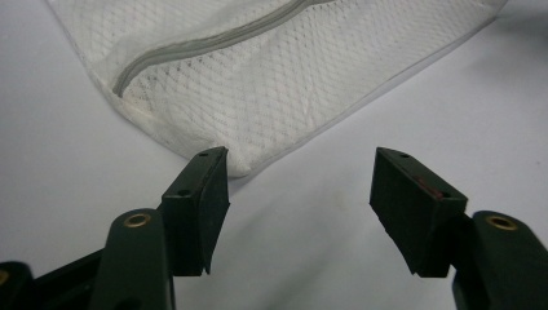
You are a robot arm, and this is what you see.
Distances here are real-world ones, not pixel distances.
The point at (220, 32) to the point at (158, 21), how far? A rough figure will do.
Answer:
5 centimeters
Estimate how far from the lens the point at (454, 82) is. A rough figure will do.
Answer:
18 centimeters
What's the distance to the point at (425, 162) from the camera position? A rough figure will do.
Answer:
14 centimeters
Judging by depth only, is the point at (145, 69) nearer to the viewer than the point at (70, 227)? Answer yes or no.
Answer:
no
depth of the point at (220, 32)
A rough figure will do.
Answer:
18 centimeters
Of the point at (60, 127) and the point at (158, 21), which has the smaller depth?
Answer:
the point at (60, 127)
